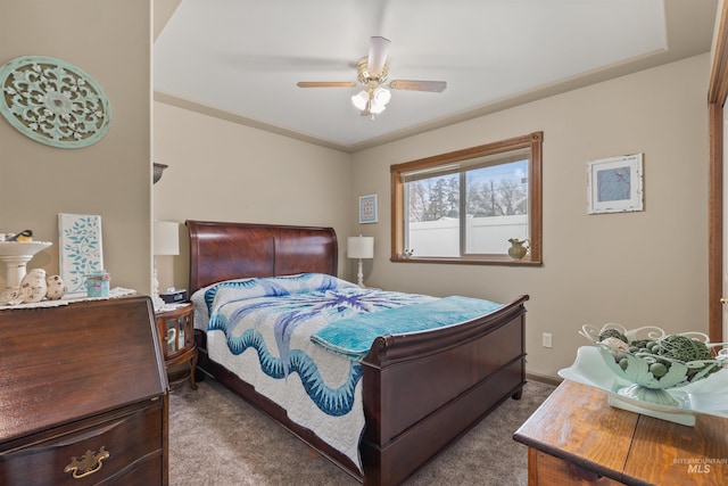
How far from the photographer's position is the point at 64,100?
124 cm

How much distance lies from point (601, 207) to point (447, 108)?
5.31 feet

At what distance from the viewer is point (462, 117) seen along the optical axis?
3.45 meters

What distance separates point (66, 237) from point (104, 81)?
63 centimetres

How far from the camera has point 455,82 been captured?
276 centimetres

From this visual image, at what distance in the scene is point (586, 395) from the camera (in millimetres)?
986

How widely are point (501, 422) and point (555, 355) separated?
1016 millimetres

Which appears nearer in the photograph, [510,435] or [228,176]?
[510,435]

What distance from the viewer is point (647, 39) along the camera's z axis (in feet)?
7.15

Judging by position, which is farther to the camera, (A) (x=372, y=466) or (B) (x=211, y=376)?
(B) (x=211, y=376)

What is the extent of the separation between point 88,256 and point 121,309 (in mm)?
307

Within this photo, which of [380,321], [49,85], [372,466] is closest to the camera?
[49,85]

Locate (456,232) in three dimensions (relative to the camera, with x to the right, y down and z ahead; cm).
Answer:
(105, -12, 378)

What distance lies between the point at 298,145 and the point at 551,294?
3227 mm

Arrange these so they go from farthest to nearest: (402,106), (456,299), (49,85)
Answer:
1. (402,106)
2. (456,299)
3. (49,85)

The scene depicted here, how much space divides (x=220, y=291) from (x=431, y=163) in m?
2.59

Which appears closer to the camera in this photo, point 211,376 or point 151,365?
point 151,365

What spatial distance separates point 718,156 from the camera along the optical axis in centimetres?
217

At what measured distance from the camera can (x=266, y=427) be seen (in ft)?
7.31

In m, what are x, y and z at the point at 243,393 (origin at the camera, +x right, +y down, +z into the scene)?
(-0.87, 1.09, 2.43)

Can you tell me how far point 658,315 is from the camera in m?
2.46

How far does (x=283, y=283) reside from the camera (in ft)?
10.9

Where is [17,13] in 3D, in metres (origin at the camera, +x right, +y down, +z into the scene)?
(-1.22, -0.81, 1.17)
